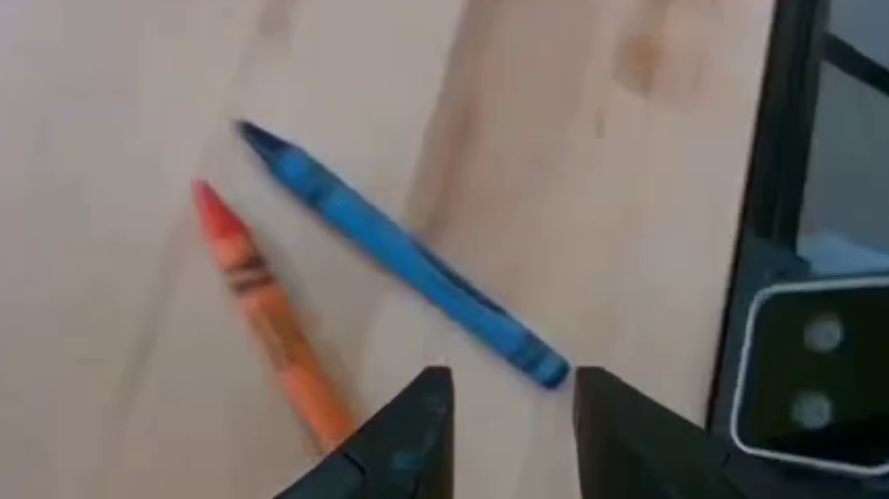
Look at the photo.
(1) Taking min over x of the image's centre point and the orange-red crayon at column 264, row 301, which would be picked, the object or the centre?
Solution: The object
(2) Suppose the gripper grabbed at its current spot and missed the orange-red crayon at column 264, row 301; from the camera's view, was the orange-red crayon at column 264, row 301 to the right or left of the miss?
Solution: Left
